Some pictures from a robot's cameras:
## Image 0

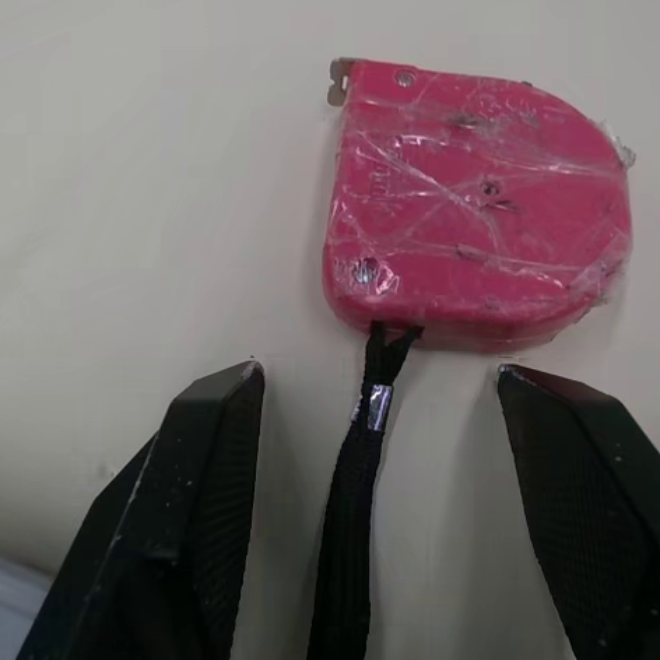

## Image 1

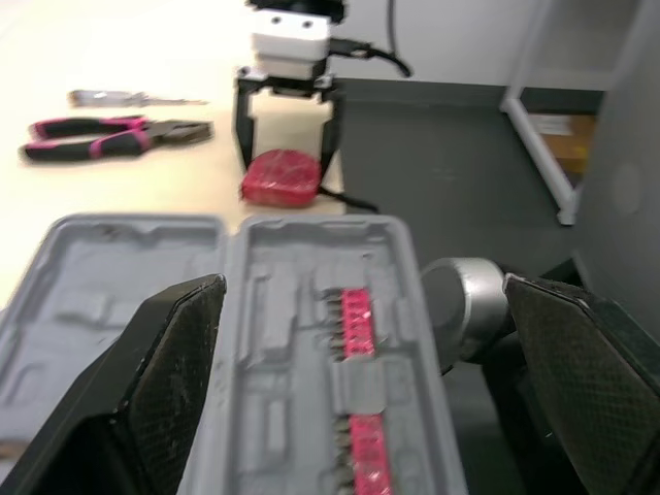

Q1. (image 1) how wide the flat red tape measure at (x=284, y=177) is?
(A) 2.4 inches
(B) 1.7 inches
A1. (A) 2.4 inches

